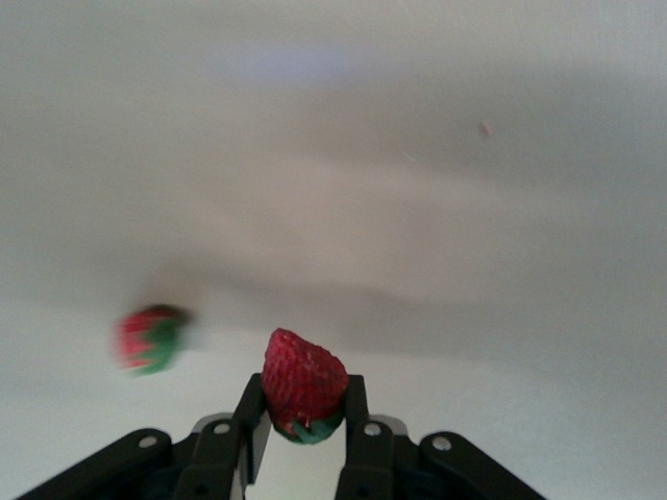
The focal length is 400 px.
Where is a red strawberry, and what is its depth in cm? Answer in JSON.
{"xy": [304, 379], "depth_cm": 13.1}
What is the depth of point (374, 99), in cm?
14.8
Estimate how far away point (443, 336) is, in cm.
20.3
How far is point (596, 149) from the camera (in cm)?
15.2
